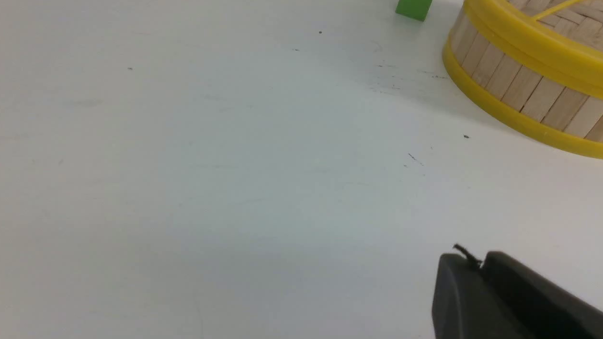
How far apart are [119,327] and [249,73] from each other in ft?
0.751

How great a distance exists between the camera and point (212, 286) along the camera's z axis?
0.723 feet

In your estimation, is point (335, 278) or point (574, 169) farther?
point (574, 169)

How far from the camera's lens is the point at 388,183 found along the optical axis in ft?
0.979

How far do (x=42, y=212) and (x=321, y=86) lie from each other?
227 mm

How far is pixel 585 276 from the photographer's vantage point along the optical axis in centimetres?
26.9

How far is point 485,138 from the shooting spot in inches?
14.14

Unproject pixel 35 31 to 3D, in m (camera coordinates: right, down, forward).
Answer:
(-0.212, -0.110, 0.350)

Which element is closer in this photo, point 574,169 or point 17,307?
point 17,307

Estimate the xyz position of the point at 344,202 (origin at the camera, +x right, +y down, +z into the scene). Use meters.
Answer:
(0.028, 0.021, 0.278)

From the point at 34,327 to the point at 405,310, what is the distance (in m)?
0.177

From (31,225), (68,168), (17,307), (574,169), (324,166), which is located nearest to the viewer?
(17,307)

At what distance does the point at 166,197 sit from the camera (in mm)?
256

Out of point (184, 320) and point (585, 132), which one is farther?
point (585, 132)

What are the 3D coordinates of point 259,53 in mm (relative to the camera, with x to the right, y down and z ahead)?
(-37, -104, 389)

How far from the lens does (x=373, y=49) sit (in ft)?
1.427

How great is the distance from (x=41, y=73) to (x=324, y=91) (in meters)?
0.212

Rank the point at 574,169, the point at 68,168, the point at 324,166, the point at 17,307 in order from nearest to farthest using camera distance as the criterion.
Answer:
the point at 17,307
the point at 68,168
the point at 324,166
the point at 574,169

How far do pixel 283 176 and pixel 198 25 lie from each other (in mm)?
199

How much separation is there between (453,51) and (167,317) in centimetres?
35.3

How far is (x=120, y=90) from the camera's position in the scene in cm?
31.8

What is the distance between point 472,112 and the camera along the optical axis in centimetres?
38.3

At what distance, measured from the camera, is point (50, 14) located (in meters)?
0.371
